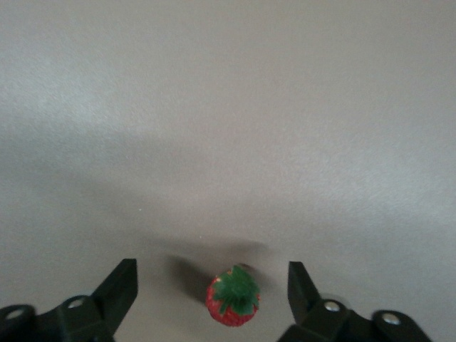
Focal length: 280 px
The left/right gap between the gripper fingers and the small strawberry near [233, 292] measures 1.2 centimetres to the right.
